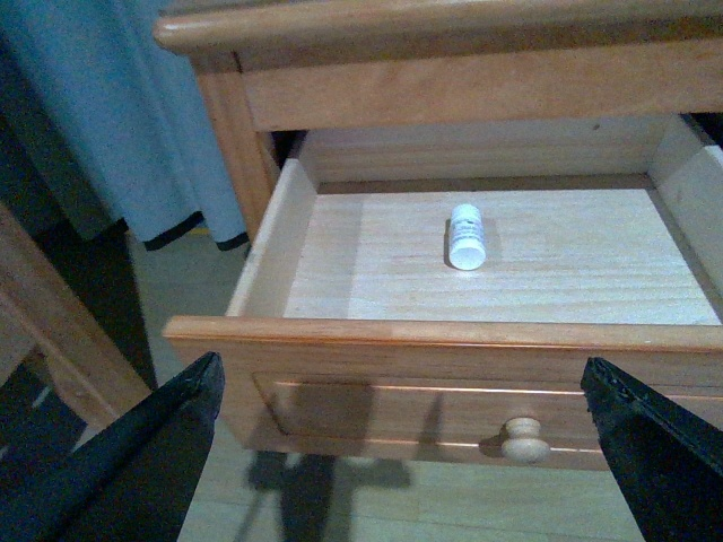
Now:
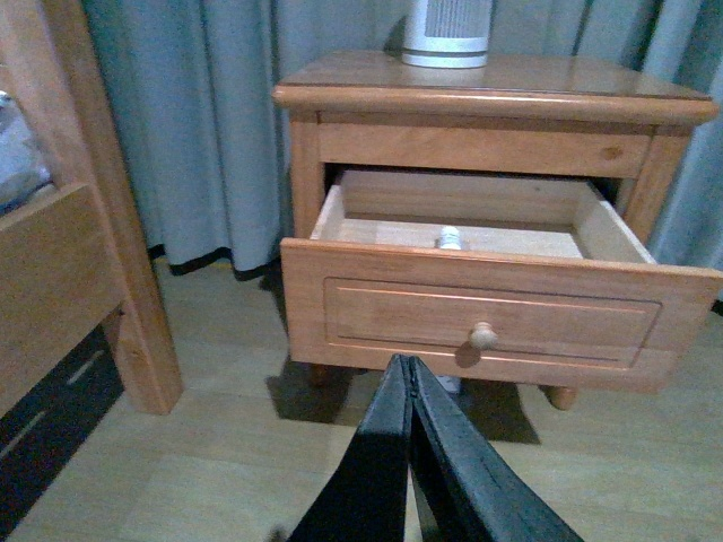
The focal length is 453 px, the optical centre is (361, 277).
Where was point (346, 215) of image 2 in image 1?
[319, 188]
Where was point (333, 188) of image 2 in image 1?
[288, 164]
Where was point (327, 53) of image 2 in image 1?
out of view
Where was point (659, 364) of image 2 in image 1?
out of view
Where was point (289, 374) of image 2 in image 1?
hidden
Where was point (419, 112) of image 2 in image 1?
[399, 36]
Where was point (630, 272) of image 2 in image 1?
out of view
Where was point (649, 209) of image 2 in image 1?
out of view
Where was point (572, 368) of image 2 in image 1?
hidden
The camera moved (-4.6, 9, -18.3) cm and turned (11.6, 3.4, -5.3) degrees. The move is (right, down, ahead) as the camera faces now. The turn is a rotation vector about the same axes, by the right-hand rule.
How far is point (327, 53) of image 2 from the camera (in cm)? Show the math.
Same point in image 1: out of view, so can't triangulate
Depth by eye ~ 76.3 cm
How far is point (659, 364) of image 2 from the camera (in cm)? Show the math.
Same point in image 1: out of view, so can't triangulate
Depth by eye ~ 40.7 cm
